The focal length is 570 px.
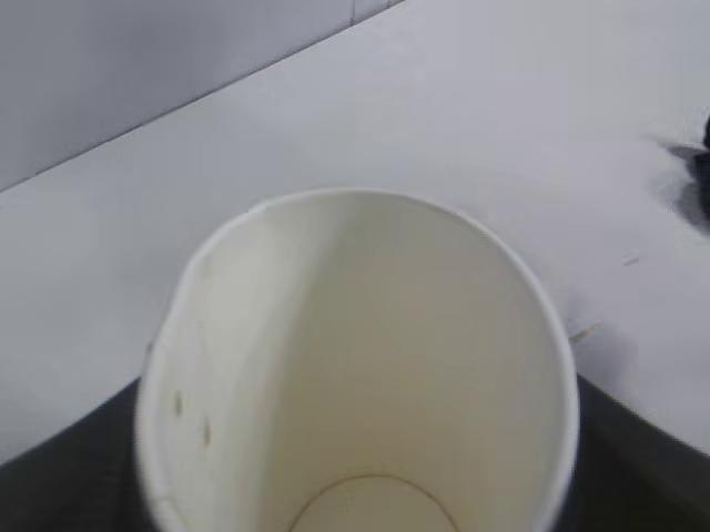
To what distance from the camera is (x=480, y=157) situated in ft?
1.180

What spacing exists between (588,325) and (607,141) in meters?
0.141

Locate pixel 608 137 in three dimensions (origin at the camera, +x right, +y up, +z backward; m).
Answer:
(0.162, 0.074, -0.378)

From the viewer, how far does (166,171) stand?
1.092 ft

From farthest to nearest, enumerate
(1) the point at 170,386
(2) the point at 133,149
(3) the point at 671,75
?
(3) the point at 671,75, (2) the point at 133,149, (1) the point at 170,386

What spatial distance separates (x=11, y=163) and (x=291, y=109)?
0.525 ft

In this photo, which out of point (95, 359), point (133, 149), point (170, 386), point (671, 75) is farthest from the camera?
point (671, 75)

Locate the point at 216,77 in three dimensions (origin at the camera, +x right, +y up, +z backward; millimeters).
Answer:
(-91, 109, -361)

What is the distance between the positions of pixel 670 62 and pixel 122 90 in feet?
1.269

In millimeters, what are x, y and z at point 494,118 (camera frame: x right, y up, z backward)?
(87, 88, -381)

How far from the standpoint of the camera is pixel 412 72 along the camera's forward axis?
1.313 feet

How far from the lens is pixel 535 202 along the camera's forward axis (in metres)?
0.343

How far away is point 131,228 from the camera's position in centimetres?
30.9

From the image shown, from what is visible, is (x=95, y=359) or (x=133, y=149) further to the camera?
(x=133, y=149)

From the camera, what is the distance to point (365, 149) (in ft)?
1.170

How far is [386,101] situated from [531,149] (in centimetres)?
10.0

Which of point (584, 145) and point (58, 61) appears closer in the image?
point (58, 61)

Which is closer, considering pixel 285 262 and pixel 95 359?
pixel 285 262

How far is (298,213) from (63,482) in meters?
0.068

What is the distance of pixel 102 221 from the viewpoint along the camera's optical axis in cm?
31.0

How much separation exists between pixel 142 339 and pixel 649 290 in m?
0.266

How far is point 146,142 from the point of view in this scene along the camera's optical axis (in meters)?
0.343

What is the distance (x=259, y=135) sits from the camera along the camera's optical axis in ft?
1.165
